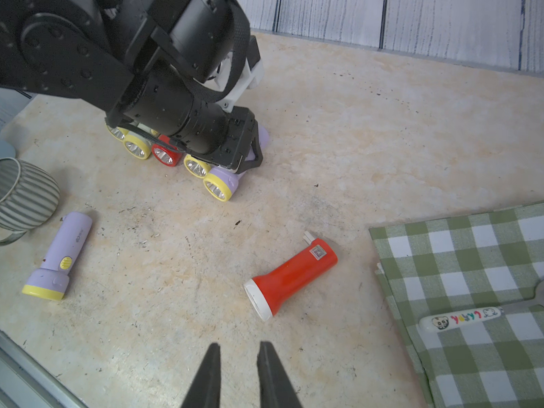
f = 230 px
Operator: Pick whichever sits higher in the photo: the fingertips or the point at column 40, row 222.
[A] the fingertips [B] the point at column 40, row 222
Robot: B
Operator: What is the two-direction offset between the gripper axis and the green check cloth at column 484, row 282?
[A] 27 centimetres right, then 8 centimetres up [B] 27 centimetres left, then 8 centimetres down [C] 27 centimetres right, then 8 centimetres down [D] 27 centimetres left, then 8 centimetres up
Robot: C
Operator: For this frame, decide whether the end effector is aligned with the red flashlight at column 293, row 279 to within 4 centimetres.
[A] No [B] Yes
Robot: A
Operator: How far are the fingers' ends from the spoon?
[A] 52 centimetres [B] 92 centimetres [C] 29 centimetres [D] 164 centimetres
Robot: C
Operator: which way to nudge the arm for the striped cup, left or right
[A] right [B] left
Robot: B
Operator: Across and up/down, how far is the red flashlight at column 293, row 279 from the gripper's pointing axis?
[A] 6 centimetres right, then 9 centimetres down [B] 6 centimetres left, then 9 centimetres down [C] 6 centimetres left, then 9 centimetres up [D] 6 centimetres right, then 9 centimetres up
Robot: A
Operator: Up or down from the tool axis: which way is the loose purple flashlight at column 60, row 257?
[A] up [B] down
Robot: B
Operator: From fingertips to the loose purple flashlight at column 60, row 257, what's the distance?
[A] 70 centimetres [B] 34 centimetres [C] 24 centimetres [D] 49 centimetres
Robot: B
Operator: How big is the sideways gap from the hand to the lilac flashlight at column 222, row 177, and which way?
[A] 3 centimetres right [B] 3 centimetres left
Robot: B
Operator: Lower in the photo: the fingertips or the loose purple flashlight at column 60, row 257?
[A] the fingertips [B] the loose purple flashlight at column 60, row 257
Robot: A
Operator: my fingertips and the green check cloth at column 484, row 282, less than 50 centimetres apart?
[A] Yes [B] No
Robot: A
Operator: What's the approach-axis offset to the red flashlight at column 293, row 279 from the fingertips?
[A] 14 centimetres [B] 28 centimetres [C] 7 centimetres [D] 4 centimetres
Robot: A
